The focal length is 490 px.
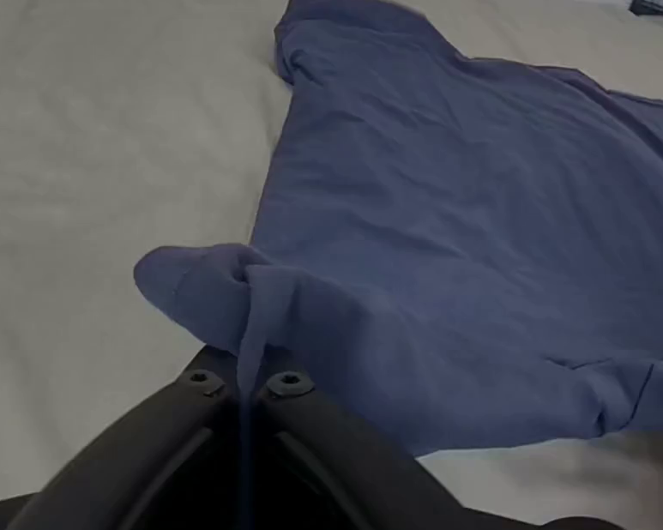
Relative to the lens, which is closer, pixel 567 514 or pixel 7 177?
pixel 567 514

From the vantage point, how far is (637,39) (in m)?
0.76

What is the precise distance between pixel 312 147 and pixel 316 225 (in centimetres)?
8.5

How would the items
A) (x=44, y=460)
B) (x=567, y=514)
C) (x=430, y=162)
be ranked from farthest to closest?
(x=430, y=162), (x=567, y=514), (x=44, y=460)

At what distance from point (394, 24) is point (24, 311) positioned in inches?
18.21

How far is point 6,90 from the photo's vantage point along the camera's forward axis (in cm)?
36.9

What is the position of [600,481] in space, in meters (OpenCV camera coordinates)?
(0.144, 0.124, 0.230)

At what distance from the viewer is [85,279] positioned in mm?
266

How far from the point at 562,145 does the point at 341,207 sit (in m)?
0.22

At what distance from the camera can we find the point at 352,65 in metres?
0.44

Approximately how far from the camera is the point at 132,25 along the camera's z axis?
0.49 m

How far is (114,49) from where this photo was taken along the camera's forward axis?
0.45m

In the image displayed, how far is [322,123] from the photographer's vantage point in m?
0.37

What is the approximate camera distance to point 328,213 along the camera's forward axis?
0.31 metres

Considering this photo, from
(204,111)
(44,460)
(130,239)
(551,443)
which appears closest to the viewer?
(44,460)

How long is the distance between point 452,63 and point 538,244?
0.25 metres

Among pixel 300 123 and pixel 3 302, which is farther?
pixel 300 123

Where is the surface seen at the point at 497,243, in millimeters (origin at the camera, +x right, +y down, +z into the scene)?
(109, -10, 314)

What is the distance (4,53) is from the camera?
41.2cm

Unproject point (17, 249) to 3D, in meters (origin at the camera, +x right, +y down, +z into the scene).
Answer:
(-0.196, 0.000, 0.267)

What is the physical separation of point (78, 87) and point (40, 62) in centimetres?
8.0

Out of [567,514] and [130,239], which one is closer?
[567,514]

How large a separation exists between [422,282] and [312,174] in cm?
11.2
